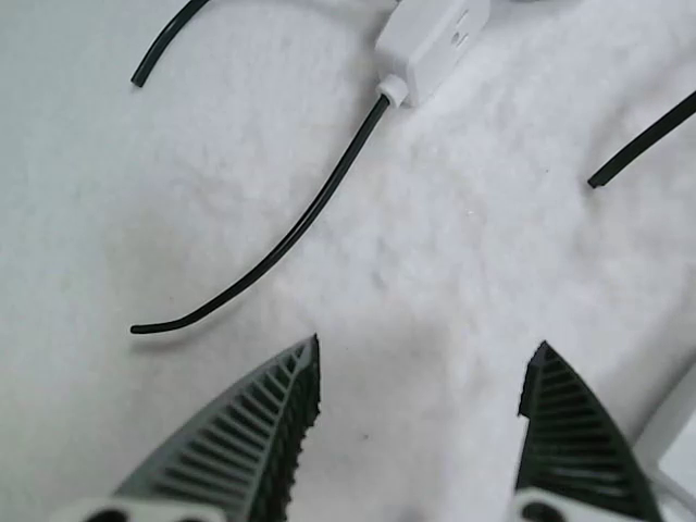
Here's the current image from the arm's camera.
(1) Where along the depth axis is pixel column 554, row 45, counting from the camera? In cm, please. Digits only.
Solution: 16.4
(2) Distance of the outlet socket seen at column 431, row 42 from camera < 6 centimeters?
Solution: no
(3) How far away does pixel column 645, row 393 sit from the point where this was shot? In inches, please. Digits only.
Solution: 5.3
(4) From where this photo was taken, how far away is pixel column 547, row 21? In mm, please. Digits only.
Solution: 166
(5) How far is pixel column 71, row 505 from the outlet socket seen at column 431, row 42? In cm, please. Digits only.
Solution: 18.3
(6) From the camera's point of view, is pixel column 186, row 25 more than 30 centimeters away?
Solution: no
